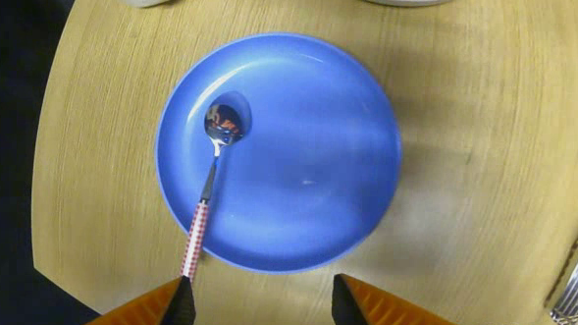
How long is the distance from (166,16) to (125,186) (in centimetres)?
22.6

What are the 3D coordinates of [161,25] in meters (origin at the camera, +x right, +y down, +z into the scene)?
(-0.140, -0.177, 0.309)

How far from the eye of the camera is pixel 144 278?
331 millimetres

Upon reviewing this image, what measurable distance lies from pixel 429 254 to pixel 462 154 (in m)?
0.10

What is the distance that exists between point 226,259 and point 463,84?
26.8 centimetres

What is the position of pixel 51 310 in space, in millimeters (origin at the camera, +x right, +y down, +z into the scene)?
(-672, 507, 645)

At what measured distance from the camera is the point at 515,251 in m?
0.23

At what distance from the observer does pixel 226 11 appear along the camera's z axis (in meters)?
0.29

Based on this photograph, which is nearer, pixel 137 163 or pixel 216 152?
pixel 216 152

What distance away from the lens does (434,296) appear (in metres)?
0.25

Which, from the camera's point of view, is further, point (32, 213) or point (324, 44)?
point (32, 213)

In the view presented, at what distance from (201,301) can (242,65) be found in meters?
0.28

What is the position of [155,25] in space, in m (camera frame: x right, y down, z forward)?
(-0.148, -0.179, 0.310)

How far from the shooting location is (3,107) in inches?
19.54

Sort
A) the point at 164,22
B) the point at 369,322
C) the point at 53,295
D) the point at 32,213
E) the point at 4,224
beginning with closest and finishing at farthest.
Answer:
1. the point at 369,322
2. the point at 164,22
3. the point at 32,213
4. the point at 4,224
5. the point at 53,295

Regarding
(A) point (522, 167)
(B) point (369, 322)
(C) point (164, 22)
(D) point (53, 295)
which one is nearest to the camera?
(B) point (369, 322)

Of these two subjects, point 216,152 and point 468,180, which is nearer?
point 468,180

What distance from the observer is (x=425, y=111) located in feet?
0.82

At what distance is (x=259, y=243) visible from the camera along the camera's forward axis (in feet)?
0.91

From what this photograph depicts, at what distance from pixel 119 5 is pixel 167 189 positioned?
0.28 m

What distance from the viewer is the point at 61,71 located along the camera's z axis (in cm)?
35.1

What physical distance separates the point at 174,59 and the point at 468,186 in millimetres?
315

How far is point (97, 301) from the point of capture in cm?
36.2
